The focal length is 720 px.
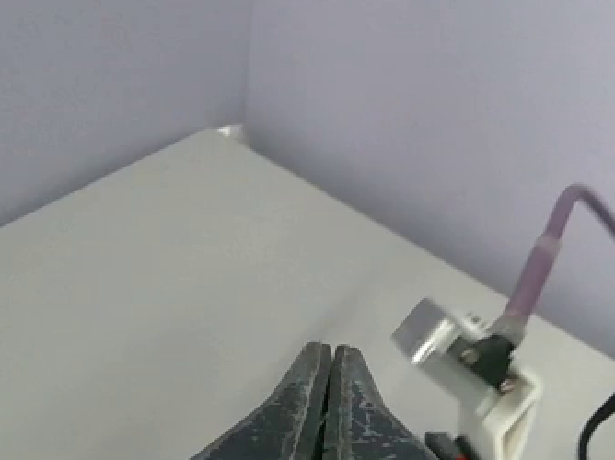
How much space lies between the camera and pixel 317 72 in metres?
0.786

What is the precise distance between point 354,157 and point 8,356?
1.346 ft

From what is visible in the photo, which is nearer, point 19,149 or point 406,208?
point 19,149

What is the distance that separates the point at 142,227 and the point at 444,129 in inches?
12.17

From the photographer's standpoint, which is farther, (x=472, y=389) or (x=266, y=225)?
(x=266, y=225)

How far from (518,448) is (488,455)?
0.011 metres

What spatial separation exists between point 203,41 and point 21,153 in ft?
0.748

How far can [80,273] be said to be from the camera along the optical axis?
0.648 metres

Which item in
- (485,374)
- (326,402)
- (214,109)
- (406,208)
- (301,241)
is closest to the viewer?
(326,402)

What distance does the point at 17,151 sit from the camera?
0.673 metres

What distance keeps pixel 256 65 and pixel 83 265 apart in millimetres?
318

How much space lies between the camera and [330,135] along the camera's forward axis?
813 mm

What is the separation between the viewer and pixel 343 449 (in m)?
0.090

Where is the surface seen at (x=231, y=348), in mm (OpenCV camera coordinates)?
(-63, 99, 602)

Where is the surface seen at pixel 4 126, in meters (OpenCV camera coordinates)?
(-0.259, -0.089, 0.648)

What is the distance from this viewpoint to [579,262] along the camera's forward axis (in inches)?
26.84

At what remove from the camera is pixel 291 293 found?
662mm

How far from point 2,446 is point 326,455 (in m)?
0.487

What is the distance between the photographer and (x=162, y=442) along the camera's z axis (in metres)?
0.525

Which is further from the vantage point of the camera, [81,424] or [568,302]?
[568,302]

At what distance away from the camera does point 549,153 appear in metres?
0.653

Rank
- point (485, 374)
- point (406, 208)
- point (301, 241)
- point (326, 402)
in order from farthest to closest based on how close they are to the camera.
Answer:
point (406, 208), point (301, 241), point (485, 374), point (326, 402)

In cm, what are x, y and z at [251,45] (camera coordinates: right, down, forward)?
(-6.1, -20.6, 83.1)
